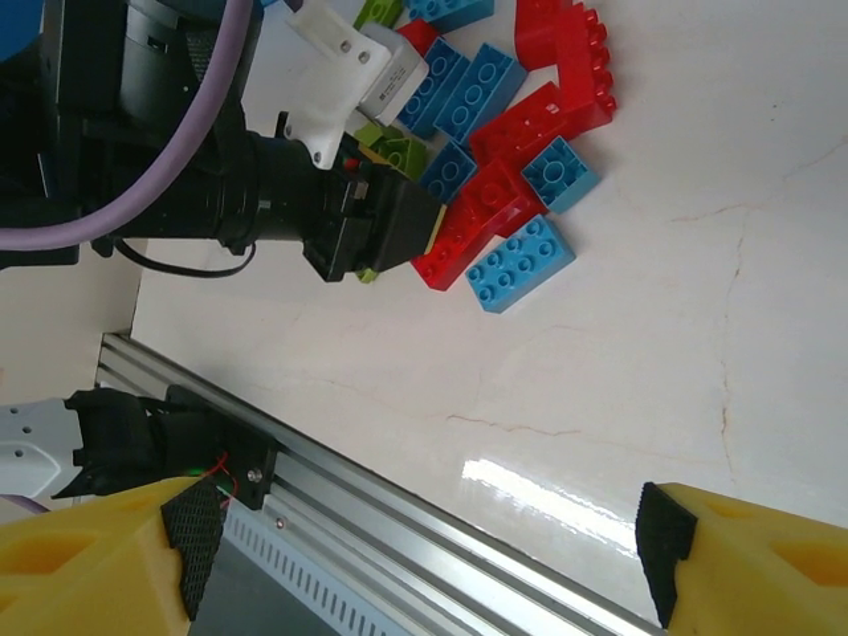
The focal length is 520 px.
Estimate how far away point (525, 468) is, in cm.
33.2
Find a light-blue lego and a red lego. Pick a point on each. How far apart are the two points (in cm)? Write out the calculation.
Light-blue lego: at (558, 175), depth ≈ 31.6 cm
Red lego: at (590, 106), depth ≈ 29.7 cm
Difference across the image ≈ 3.7 cm
Depth difference = 31.6 - 29.7 = 1.9 cm
Distance = sqrt(difference across the image^2 + depth difference^2) = sqrt(3.7^2 + 1.9^2) = 4.2 cm
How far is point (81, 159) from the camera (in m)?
0.204
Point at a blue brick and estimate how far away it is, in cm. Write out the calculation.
Location: (537, 251)
Opposite edges: (475, 295), (559, 235)
Span in pixels = sqrt((559 - 475)^2 + (295 - 235)^2) = 103 px
Physical span ≈ 6.4 cm
Depth = focal length * physical span / span in pixels = 520 * 6.4 / 103 = 32.3 cm
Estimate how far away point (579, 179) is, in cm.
30.3
